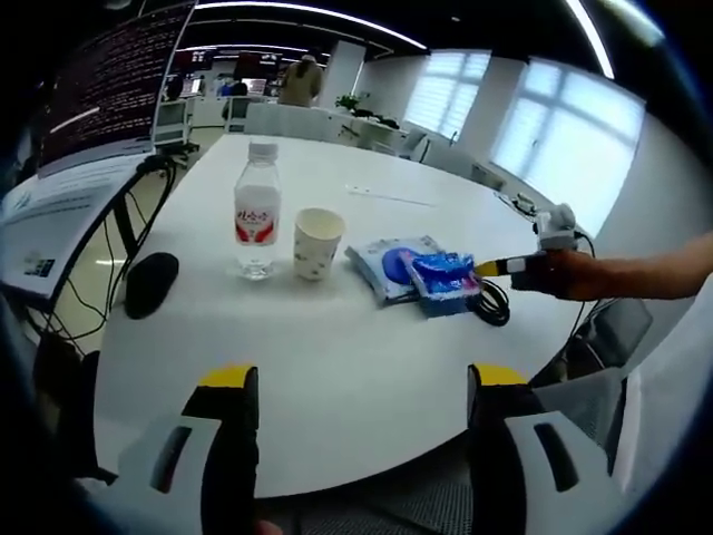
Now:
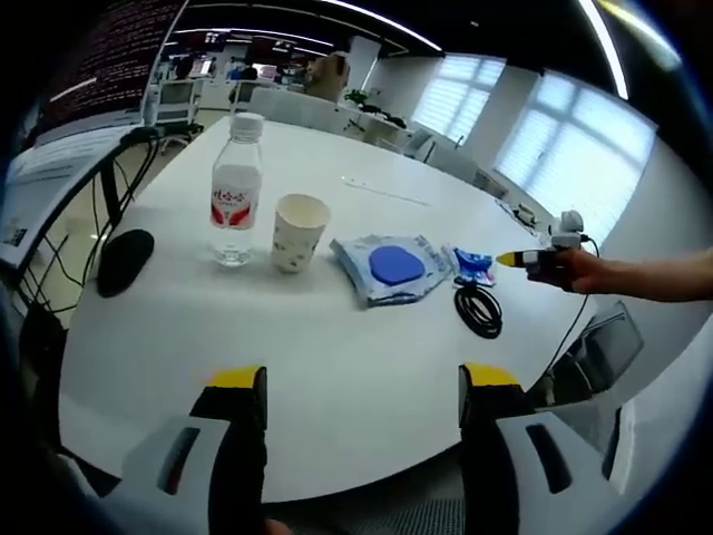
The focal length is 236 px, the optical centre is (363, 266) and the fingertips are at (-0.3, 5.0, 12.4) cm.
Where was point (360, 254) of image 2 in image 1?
[373, 258]
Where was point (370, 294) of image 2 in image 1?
[387, 293]
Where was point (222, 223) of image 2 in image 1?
[247, 241]
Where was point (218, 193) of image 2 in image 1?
[243, 214]
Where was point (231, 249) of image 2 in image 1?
[255, 263]
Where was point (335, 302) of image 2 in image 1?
[356, 305]
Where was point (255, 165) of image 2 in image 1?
[274, 185]
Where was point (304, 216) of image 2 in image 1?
[323, 229]
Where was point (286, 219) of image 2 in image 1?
[307, 232]
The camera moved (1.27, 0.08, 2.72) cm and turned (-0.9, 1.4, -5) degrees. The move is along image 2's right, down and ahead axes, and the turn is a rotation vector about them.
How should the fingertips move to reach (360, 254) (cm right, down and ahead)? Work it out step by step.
Same point in image 1: (373, 258)
Lens distortion: small
Without the rotation = (373, 258) rotated by (0.9, -1.4, 5) degrees = (368, 255)
Disparity in x = 368 - 360 = 8 px, too small to triangulate
Depth by eye ≈ 34.7 cm
Right of the camera = (x - centre x) * depth / focal length = (360 - 363) * 34.7 / 236 = -0.4 cm
Down from the camera = (y - centre y) * depth / focal length = (254 - 266) * 34.7 / 236 = -1.8 cm
Offset = (right, down, depth) - fingertips = (-0.4, -1.8, 34.7) - (-0.3, 5.0, 12.4) = (-0.1, -6.8, 22.3) cm
Between the fingers? no
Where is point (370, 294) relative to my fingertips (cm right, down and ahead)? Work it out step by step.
Same point in image 1: (387, 293)
Lens distortion: small
Without the rotation = (387, 293) rotated by (0.9, -1.4, 5) degrees = (379, 291)
Disparity in x = 379 - 370 = 9 px, too small to triangulate
Depth by eye ≈ 29.3 cm
Right of the camera = (x - centre x) * depth / focal length = (370 - 363) * 29.3 / 236 = 0.9 cm
Down from the camera = (y - centre y) * depth / focal length = (294 - 266) * 29.3 / 236 = 3.5 cm
Offset = (right, down, depth) - fingertips = (0.9, 3.5, 29.3) - (-0.3, 5.0, 12.4) = (1.2, -1.5, 16.9) cm
Between the fingers? no
